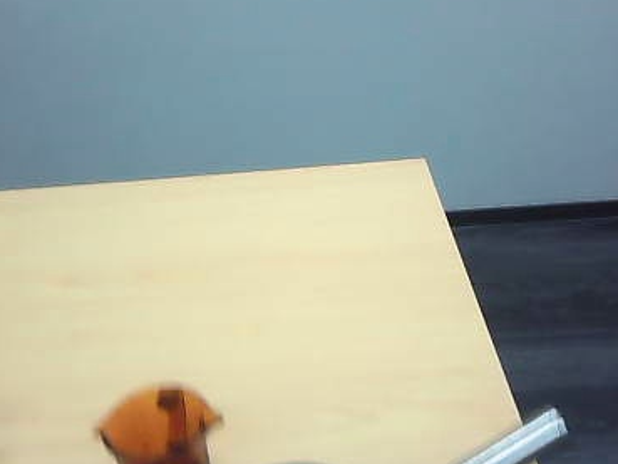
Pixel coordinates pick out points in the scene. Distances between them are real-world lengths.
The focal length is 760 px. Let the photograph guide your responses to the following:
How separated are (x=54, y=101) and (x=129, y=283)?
1.311 meters

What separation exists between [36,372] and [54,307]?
0.082m

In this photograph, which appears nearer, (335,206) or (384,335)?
(384,335)

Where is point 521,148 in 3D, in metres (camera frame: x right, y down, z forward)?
(0.562, -0.221, 2.029)

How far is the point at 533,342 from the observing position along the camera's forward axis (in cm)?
175.0

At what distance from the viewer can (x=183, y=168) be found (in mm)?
1956

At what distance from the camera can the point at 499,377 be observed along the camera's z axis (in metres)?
0.524

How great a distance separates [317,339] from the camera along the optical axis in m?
0.574

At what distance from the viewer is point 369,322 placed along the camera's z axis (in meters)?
0.586

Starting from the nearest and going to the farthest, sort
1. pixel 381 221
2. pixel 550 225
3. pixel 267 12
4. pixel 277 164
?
pixel 381 221 < pixel 267 12 < pixel 277 164 < pixel 550 225

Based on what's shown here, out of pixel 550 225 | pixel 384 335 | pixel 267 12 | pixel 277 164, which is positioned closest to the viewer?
pixel 384 335

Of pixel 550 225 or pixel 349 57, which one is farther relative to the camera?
pixel 550 225

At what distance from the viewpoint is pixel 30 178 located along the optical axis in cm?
193.4

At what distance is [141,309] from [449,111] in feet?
4.815

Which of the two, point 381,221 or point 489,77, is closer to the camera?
point 381,221

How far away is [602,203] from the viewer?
214.1cm

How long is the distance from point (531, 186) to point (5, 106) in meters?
1.375

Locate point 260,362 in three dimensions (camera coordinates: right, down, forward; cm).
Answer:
(-3.5, 9.5, 55.3)

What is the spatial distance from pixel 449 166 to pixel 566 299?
0.453 metres

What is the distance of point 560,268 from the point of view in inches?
78.67

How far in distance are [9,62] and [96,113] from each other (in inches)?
8.76

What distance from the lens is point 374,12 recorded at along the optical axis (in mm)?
1795

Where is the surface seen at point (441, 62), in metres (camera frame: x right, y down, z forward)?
(0.324, -0.414, 1.879)
